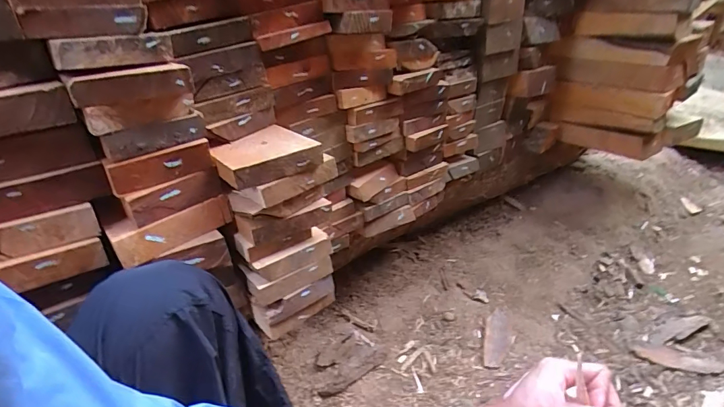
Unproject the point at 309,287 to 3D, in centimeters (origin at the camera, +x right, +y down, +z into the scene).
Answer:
(-8.0, 12.7, 62.9)

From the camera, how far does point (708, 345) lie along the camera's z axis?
92.5cm

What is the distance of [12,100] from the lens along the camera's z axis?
0.425m

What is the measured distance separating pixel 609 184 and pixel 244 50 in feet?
4.132

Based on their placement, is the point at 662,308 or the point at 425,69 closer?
the point at 425,69

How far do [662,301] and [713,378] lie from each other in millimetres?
227

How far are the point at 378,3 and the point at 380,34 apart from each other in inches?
4.18

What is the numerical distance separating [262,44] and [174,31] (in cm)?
11.6

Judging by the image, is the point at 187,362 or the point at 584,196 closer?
the point at 187,362

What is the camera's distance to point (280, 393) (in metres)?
0.446

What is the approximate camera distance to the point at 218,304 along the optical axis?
0.382m

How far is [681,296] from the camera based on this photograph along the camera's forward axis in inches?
41.86

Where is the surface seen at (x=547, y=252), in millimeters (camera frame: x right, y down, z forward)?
(529, 140, 1185)

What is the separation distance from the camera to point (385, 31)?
2.478 feet

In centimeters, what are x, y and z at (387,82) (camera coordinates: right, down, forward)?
(4.7, -21.9, 74.9)

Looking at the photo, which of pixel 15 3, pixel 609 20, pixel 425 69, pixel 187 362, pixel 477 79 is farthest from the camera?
pixel 609 20

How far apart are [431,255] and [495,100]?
432 mm

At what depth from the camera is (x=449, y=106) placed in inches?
35.05

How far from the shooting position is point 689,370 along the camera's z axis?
0.862 metres

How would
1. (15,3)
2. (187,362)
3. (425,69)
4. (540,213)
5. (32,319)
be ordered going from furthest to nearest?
(540,213)
(425,69)
(15,3)
(187,362)
(32,319)

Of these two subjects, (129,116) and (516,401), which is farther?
(129,116)

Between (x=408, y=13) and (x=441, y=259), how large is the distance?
2.041 feet

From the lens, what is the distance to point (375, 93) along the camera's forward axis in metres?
0.761
